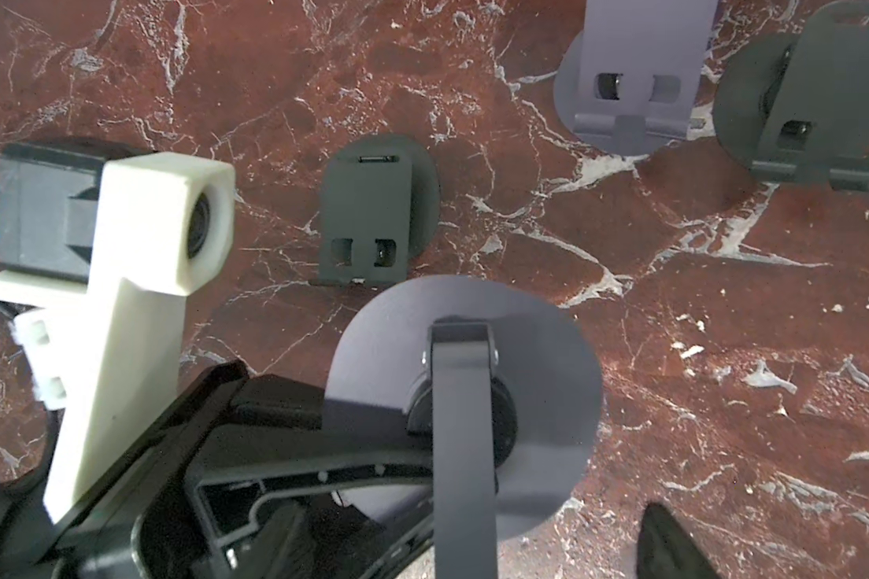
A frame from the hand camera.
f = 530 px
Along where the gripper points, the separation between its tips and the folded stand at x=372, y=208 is 23.6 centimeters.
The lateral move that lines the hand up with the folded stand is 6.1 centimeters to the left.
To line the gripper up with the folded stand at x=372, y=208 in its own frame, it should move 6.1 centimeters to the left and 4.7 centimeters down.
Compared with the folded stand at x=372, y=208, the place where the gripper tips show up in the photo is lower.
